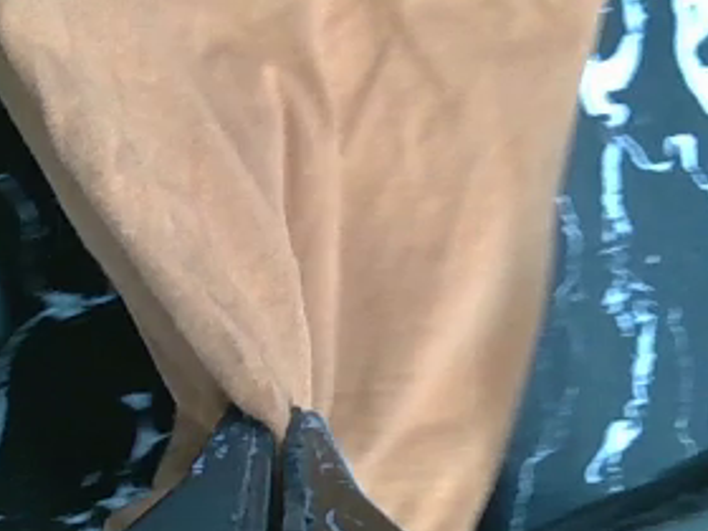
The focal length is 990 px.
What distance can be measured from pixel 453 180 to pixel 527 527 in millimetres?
103

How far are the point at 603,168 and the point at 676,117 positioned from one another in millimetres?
33

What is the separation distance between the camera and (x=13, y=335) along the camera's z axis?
0.605ft

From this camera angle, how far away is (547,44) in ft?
0.77

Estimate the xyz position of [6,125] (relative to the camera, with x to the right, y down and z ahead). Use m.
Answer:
(-0.065, -0.026, 0.181)

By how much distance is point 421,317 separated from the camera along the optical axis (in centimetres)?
22.2

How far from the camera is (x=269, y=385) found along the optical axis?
0.14m

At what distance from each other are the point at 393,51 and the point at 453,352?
0.226 ft

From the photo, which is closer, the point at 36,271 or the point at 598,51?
the point at 36,271

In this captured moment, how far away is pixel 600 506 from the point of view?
0.800 ft

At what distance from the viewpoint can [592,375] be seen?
278 mm

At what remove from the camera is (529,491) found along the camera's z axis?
0.878ft

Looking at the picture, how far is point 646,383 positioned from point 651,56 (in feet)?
0.30

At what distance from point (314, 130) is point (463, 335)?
6.1 centimetres

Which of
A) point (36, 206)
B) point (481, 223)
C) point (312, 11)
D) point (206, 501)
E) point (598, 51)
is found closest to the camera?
point (206, 501)

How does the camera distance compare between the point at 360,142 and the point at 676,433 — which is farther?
the point at 676,433

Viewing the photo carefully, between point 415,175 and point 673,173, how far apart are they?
10.4 centimetres

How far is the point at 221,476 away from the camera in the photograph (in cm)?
11.0

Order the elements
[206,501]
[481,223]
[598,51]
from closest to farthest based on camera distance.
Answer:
1. [206,501]
2. [481,223]
3. [598,51]

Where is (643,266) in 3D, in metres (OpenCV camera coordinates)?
(0.082, 0.001, 0.286)

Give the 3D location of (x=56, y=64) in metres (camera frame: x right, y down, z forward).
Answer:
(-0.045, -0.030, 0.149)

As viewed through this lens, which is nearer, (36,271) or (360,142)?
(36,271)

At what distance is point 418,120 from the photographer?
22.1 centimetres
